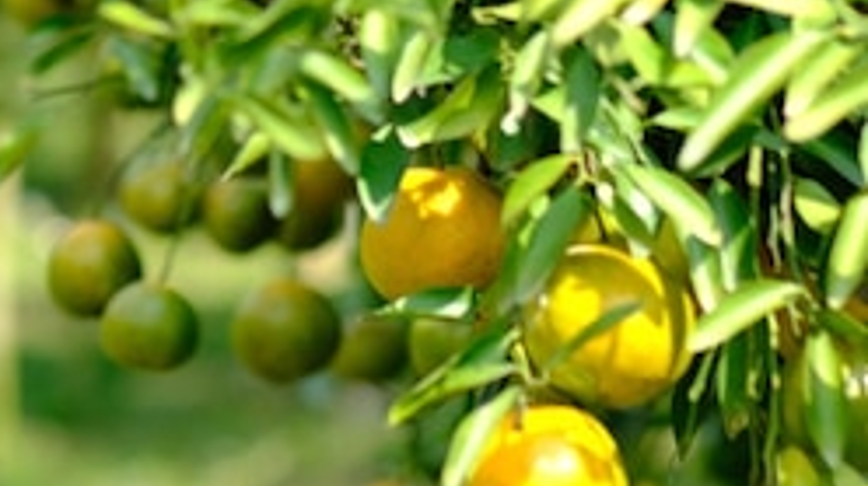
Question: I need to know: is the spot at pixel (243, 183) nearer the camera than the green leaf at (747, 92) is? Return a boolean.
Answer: false

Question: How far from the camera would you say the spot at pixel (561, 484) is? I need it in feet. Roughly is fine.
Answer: Close to 5 feet.

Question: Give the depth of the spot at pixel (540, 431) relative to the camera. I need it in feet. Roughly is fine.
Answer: About 5 feet.

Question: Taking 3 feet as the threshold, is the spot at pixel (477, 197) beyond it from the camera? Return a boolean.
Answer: true

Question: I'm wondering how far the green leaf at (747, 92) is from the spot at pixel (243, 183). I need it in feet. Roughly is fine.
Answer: I get 2 feet.

